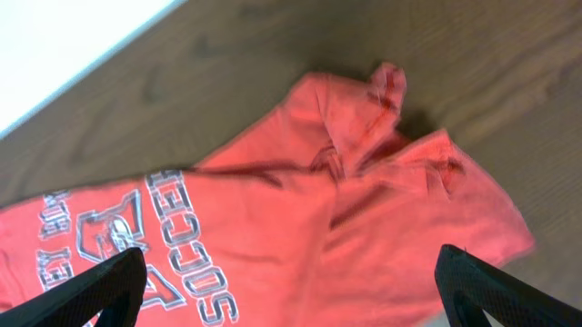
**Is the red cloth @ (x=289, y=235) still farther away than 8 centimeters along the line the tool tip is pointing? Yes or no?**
Yes.

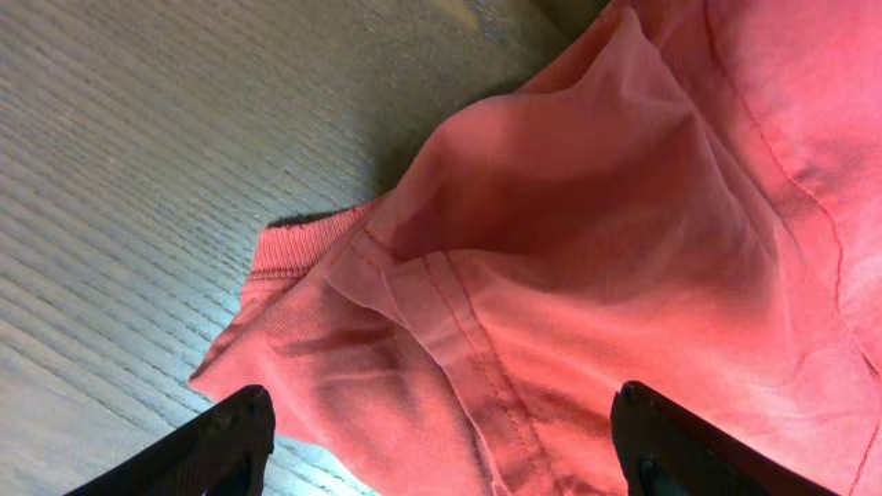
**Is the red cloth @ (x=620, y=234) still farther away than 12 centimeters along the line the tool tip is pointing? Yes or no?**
No.

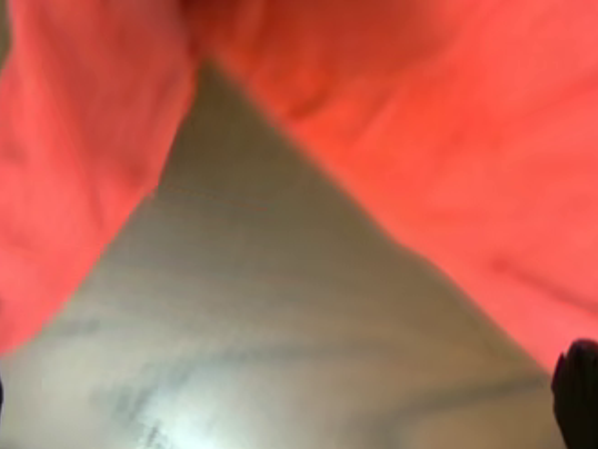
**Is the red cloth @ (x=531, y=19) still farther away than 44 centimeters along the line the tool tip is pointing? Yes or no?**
No.

